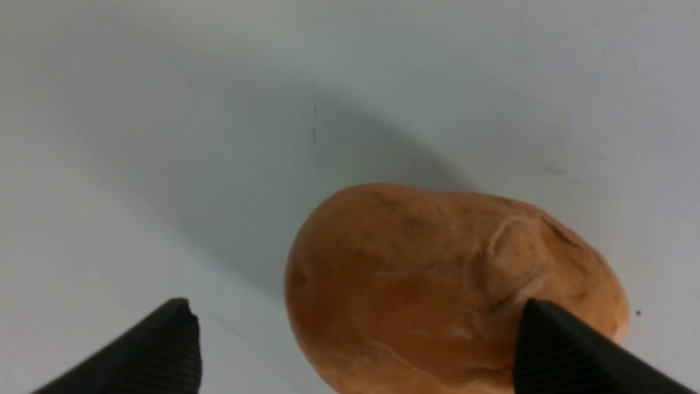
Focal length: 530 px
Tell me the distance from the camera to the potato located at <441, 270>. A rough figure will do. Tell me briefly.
The camera is 12 cm from the potato located at <441, 270>.
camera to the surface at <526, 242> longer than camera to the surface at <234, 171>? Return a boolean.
False
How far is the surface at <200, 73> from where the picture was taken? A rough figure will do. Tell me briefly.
Looks like 19 cm.
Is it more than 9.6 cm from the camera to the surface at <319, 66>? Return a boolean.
True
